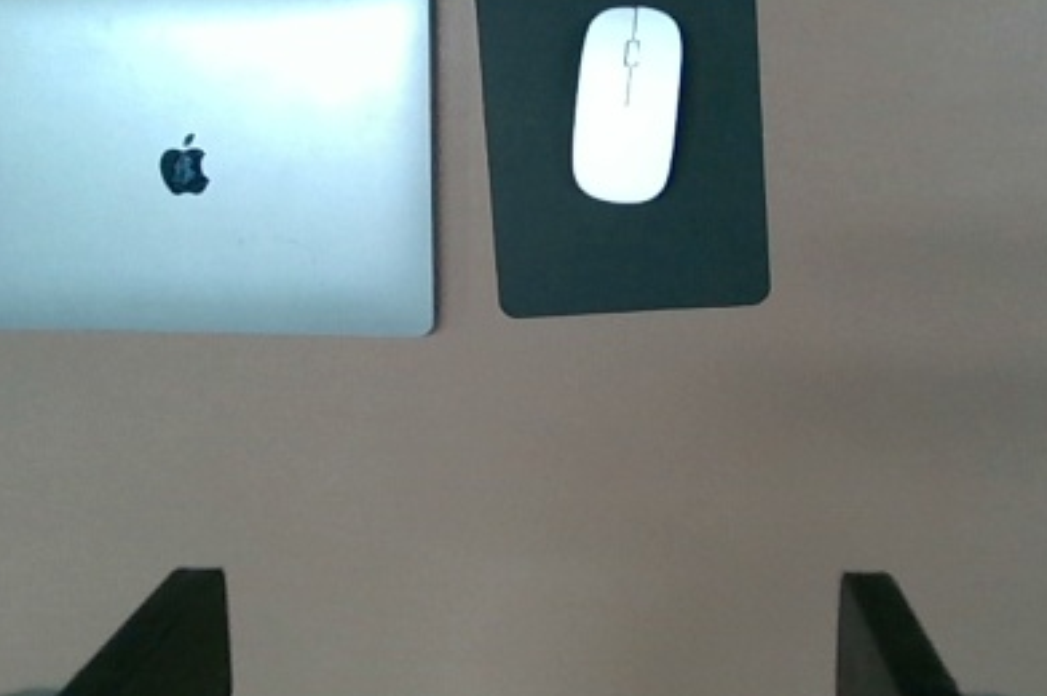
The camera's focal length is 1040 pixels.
Tip to tip, the white mouse at (627,105) measures about 4.5 inches.
Side to side, the width of the white mouse at (627,105) is about 2.5 inches.
From the closed silver laptop at (188,156) to the white mouse at (627,105) it is 10.5 inches.
